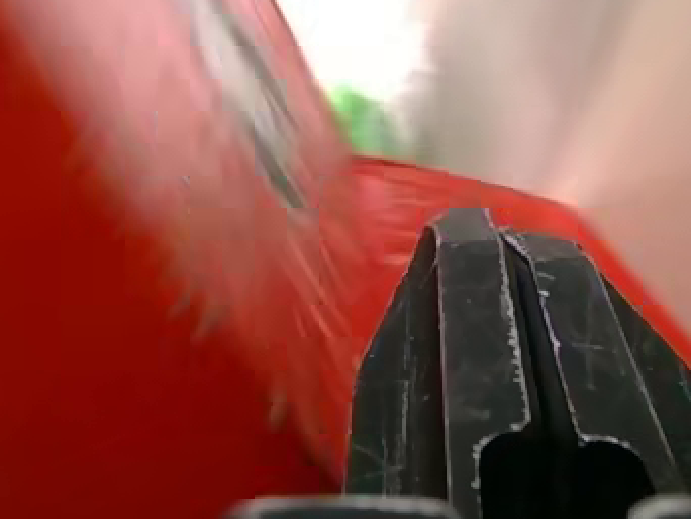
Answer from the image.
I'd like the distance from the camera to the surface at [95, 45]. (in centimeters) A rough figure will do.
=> 10
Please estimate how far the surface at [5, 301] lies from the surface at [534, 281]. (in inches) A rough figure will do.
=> 2
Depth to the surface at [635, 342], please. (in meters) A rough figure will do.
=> 0.07
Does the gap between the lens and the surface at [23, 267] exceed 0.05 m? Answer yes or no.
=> Yes
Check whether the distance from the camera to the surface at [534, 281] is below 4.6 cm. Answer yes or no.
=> No
